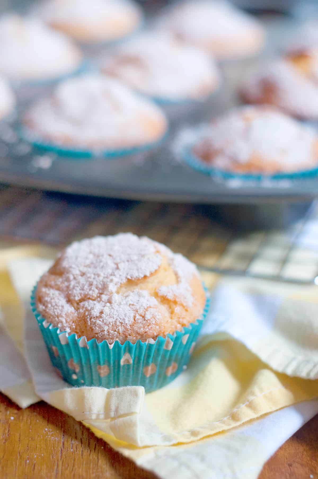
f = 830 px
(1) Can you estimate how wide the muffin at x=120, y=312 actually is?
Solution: About 7 centimeters.
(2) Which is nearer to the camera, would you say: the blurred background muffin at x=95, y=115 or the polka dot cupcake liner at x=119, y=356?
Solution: The polka dot cupcake liner.
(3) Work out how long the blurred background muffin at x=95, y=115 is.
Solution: About 8 centimeters.
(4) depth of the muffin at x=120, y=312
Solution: About 31 centimeters.
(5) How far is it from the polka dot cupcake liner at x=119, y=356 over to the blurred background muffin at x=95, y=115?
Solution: About 19 centimeters.
